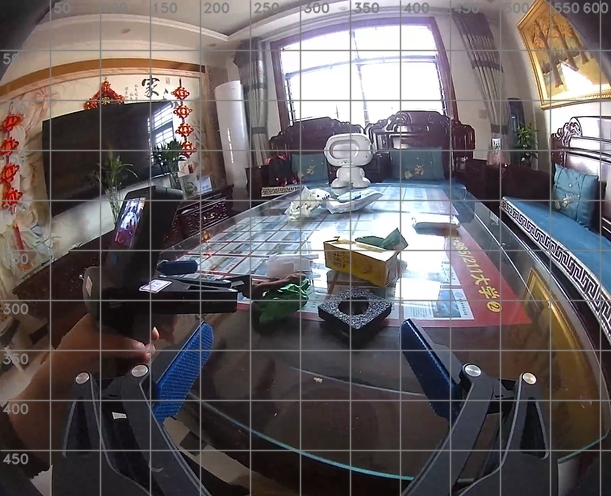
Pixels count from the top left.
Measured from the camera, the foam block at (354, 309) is 28.1 centimeters away.
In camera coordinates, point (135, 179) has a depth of 165.5 centimeters.
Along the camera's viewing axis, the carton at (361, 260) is 34.2 centimeters out.
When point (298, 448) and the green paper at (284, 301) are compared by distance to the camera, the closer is point (298, 448).
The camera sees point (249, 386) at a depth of 20.2 centimeters.
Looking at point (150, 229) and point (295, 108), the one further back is point (295, 108).
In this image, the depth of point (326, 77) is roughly 210.1 centimeters.
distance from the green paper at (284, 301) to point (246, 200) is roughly 224.7 centimeters
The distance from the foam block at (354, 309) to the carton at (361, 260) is 8.9 centimeters.
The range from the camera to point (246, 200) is 235.9 centimeters.
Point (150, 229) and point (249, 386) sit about 17.0 centimeters from each other.
